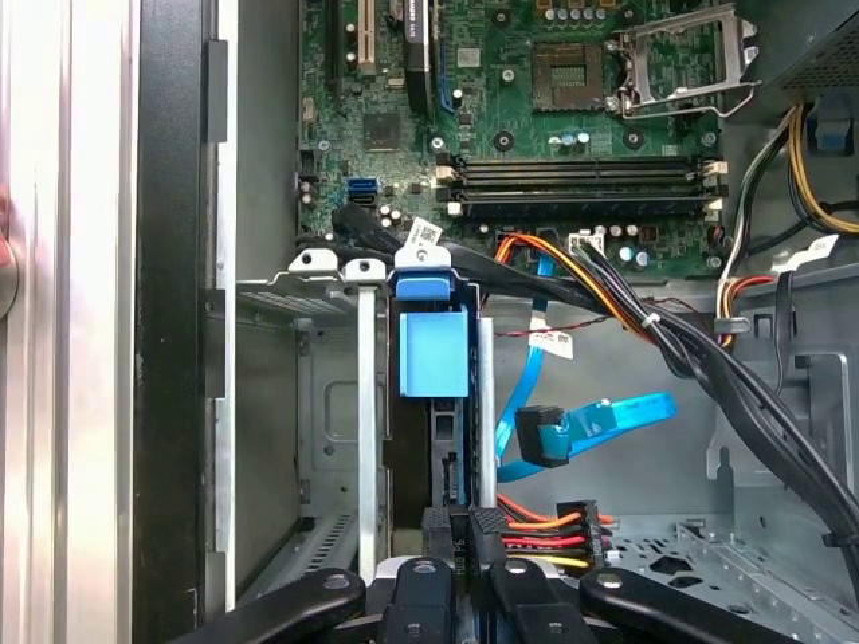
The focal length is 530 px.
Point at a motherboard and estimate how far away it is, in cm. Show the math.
Position in the image: (461, 114)
Edges: (301, 140), (720, 140)
Apparent size = 720 − 301 = 419 px
Physical size ≈ 24.2 cm
Depth = focal length × physical size / apparent size = 530 × 24.2 / 419 = 30.6 cm
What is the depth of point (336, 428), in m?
0.317
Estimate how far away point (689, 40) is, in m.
0.305
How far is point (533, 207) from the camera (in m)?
0.281
